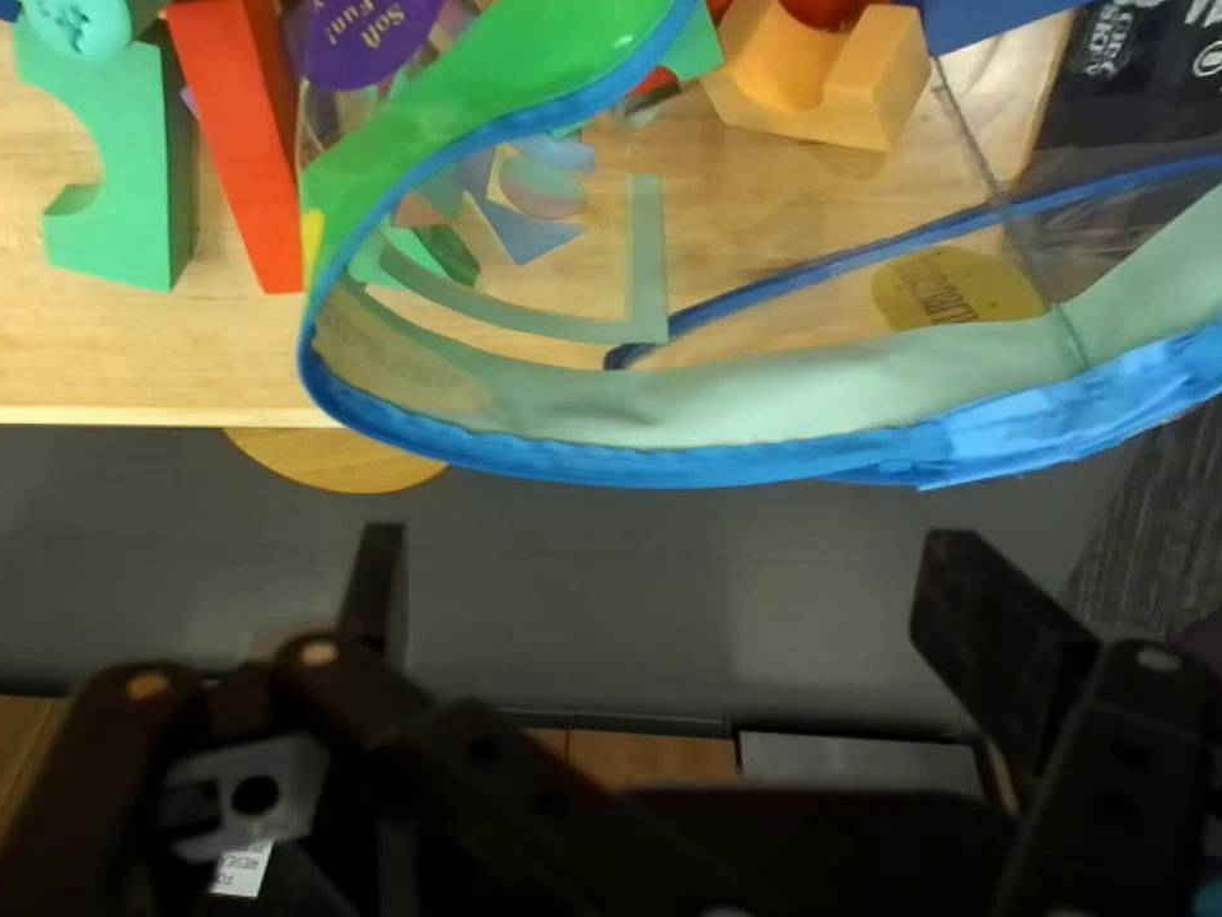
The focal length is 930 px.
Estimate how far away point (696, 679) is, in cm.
229.7
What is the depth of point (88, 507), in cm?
215.2
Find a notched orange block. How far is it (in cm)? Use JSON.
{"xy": [868, 77], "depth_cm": 33.0}
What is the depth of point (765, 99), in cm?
36.3
